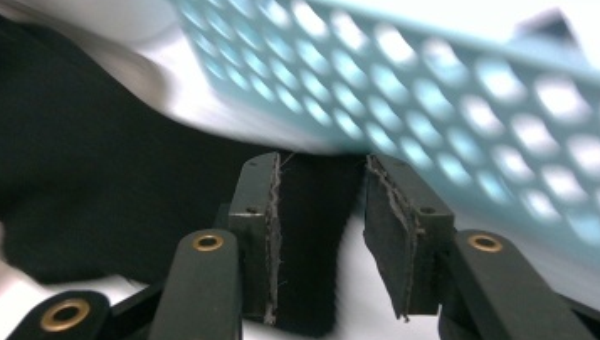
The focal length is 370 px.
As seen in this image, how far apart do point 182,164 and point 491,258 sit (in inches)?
5.36

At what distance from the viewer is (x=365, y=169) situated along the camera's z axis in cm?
16.2

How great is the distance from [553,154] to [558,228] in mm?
37

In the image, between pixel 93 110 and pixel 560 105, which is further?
pixel 93 110

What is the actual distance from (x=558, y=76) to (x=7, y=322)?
19.8 centimetres

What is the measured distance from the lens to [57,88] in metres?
0.193

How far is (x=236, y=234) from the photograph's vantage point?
0.075 m

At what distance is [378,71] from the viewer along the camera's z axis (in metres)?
0.119

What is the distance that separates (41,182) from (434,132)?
0.173 m

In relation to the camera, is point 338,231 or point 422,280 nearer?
point 422,280

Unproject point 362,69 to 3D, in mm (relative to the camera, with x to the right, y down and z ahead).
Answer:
(21, -34, 123)

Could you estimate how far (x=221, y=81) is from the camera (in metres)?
0.186

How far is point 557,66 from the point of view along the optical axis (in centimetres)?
8.4

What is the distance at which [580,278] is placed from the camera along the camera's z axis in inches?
5.34

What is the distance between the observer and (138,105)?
18.9 centimetres

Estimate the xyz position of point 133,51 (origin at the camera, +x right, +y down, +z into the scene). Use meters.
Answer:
(-0.102, -0.073, 0.219)

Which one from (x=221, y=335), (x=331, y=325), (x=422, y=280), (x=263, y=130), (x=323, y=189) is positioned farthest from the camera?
(x=263, y=130)

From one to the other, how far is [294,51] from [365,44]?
0.031 metres

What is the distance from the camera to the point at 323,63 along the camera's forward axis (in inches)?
5.14

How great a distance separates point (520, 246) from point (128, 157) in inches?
6.82

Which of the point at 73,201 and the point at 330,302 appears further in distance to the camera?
the point at 73,201

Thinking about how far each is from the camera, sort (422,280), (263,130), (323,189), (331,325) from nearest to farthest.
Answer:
1. (422,280)
2. (331,325)
3. (323,189)
4. (263,130)

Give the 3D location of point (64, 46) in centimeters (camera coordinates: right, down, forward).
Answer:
(-14.0, -7.3, 20.9)
